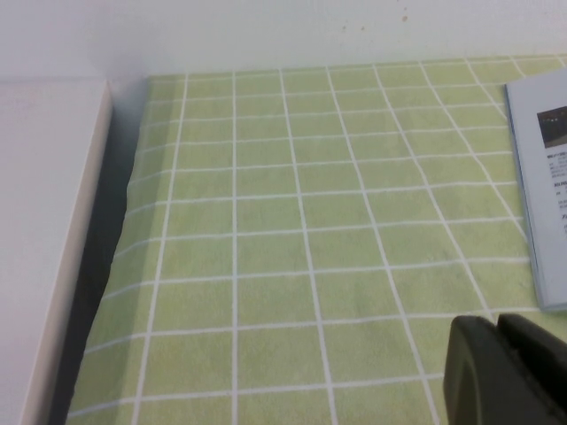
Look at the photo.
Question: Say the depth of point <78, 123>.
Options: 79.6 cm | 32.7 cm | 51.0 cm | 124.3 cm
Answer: 51.0 cm

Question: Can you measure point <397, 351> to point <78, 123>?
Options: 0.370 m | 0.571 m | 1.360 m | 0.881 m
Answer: 0.370 m

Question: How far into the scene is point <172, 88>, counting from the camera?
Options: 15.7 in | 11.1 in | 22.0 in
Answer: 22.0 in

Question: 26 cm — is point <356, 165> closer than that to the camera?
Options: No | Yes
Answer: No

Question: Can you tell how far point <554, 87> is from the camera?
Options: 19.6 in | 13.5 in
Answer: 19.6 in

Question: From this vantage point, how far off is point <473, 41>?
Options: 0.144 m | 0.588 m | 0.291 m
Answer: 0.588 m

